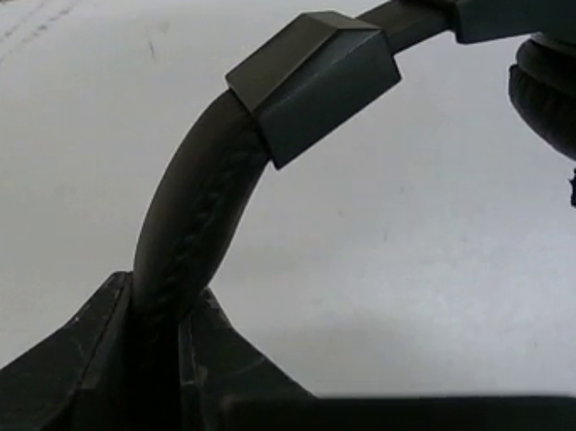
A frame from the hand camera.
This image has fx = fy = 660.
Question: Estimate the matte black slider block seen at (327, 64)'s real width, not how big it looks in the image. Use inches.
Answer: 0.9 in wide.

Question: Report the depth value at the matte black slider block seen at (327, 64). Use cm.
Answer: Looks like 9.7 cm.

